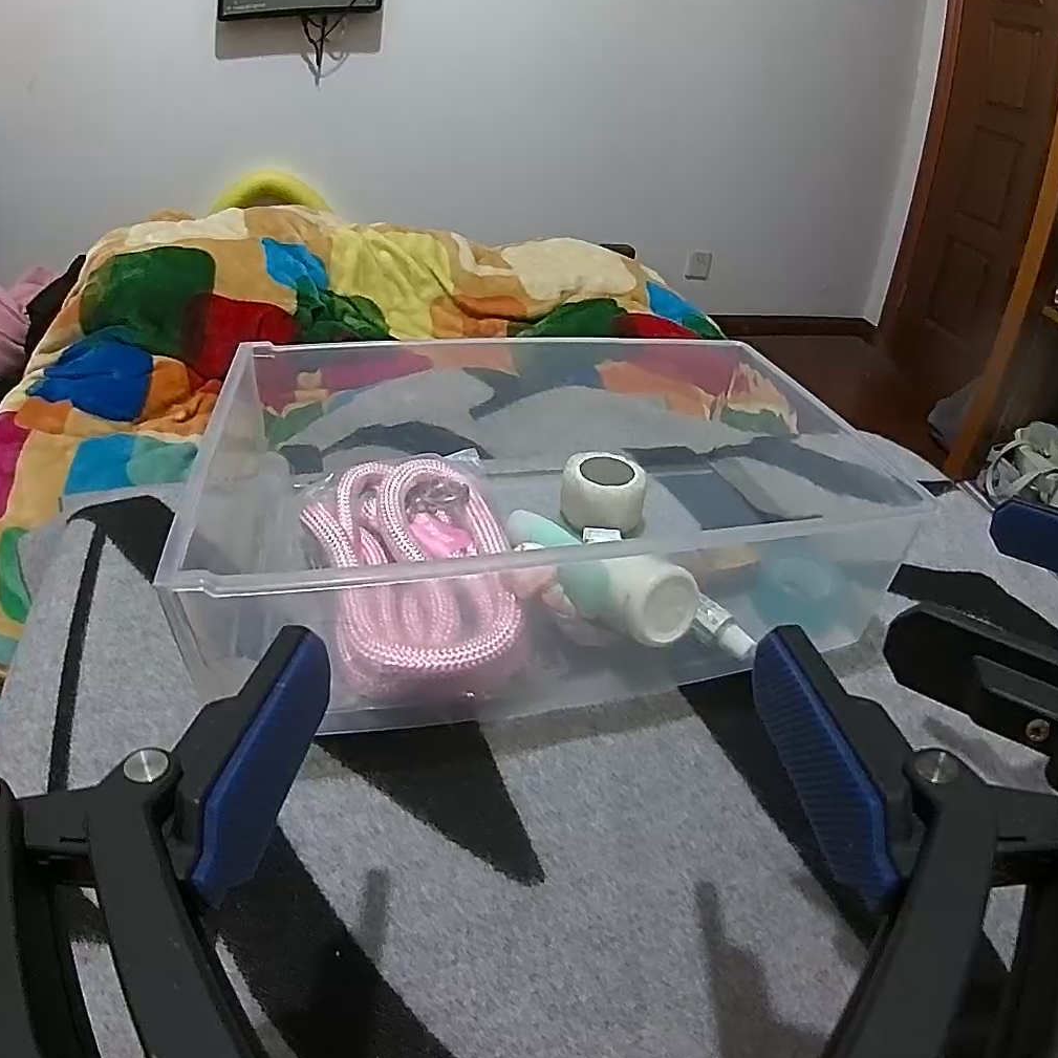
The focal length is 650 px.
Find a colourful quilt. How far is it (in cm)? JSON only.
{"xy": [114, 400], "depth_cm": 52.2}
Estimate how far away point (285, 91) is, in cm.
131.4
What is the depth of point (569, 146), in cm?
165.3
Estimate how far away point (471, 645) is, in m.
0.179
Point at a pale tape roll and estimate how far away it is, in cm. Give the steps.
Location: (604, 490)
Edges: (561, 487), (645, 496)
Size in the image = sqrt((645 - 561)**2 + (496 - 487)**2) = 84 px
Physical size ~ 3.8 cm
Depth = focal length * physical size / size in the image = 650 * 3.8 / 84 = 29.4 cm
